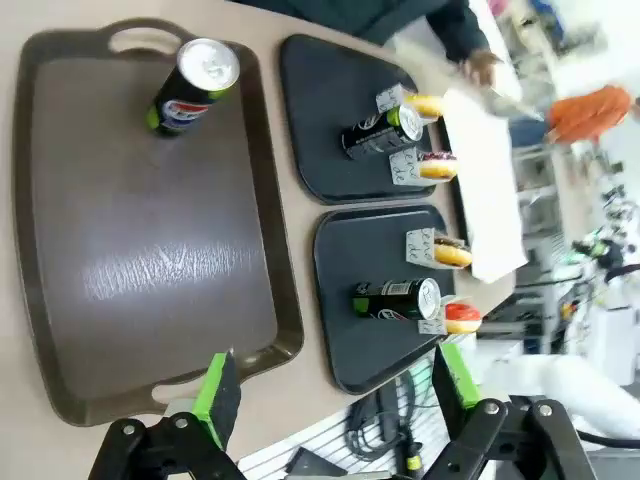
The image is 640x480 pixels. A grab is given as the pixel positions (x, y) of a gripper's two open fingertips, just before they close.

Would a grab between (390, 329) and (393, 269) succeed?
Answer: No

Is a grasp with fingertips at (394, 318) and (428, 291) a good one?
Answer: Yes

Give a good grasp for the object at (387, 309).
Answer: [[410, 271], [410, 327]]

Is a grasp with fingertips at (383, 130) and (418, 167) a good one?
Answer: No

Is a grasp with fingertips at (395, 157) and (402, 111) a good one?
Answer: Yes

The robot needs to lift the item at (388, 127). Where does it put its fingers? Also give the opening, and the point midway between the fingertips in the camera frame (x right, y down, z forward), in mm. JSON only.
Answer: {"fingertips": [[383, 103], [404, 153]], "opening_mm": 74, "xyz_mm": [101, -158, 471]}

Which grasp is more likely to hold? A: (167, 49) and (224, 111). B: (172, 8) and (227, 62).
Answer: A

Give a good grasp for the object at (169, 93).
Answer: [[163, 55], [226, 105]]

